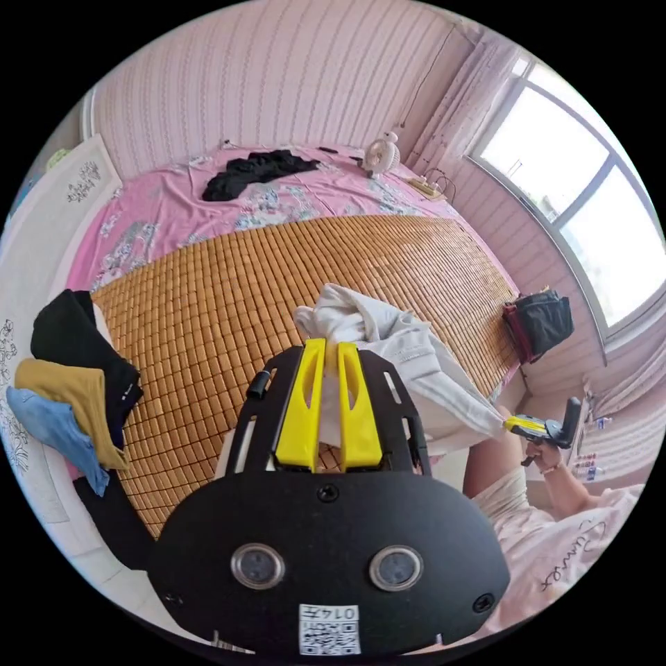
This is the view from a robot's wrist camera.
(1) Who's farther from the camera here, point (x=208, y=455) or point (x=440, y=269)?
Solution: point (x=440, y=269)
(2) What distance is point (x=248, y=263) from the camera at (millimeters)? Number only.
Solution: 603
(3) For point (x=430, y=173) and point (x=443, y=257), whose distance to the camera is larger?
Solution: point (x=430, y=173)
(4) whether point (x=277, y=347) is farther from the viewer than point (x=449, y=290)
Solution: No
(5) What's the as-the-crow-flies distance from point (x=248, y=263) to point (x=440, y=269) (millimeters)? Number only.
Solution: 844
